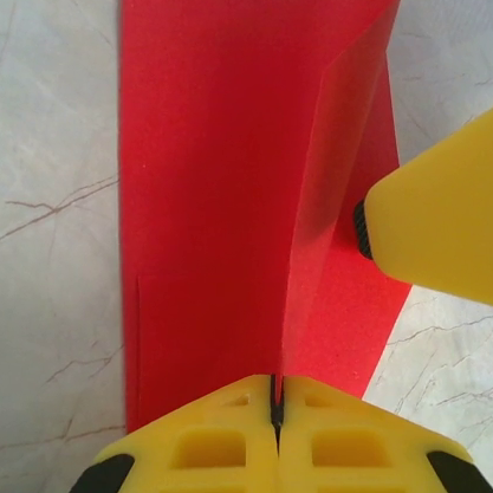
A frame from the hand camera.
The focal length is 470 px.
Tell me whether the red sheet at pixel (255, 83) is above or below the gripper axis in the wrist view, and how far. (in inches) Up 2.1 inches
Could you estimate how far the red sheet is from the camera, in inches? Approx. 4.6 inches
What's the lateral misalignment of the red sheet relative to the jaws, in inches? Left 0.2 inches
